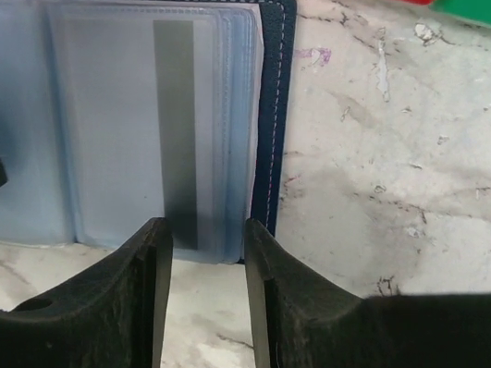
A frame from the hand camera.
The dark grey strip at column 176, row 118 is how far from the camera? 14.2 centimeters.
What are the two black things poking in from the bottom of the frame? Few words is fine the gripper's fingers
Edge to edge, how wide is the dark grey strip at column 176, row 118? 1.3 centimeters.
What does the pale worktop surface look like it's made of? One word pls Marble
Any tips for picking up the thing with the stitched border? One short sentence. Grip it gently by its dark stitched edge so the clear plastic doesn't get creased or scratched.
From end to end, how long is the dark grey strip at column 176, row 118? 8.4 centimeters.
